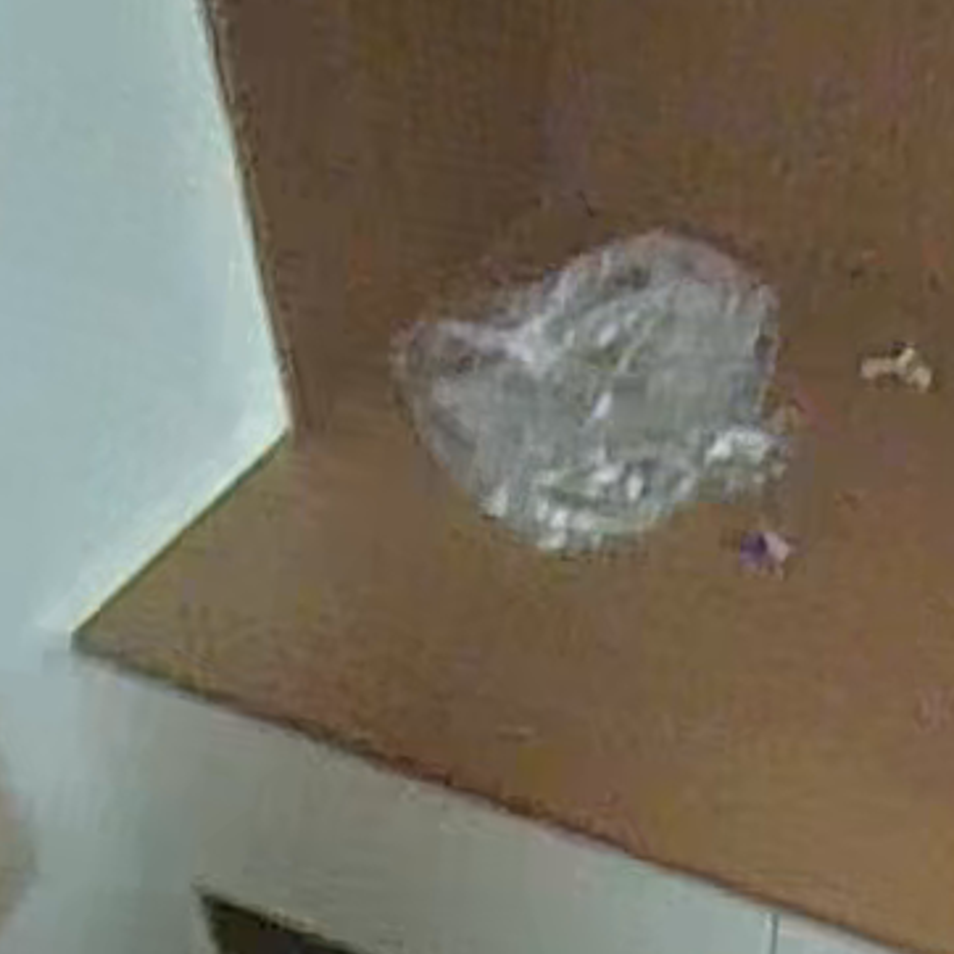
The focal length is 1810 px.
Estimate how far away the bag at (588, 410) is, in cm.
100.4
